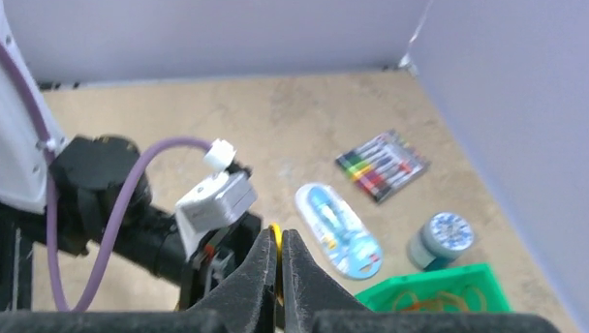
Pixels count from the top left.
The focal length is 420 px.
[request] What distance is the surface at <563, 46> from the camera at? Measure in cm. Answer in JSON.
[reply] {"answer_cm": 59.6}
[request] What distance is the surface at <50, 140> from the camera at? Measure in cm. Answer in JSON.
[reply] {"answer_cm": 32.1}
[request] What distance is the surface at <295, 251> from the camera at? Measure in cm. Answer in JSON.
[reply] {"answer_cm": 11.6}
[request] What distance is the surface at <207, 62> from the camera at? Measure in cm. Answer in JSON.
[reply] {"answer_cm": 79.5}
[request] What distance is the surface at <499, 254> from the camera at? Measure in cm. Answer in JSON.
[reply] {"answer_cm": 65.0}
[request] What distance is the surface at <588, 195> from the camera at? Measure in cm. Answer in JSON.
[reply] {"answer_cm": 57.8}
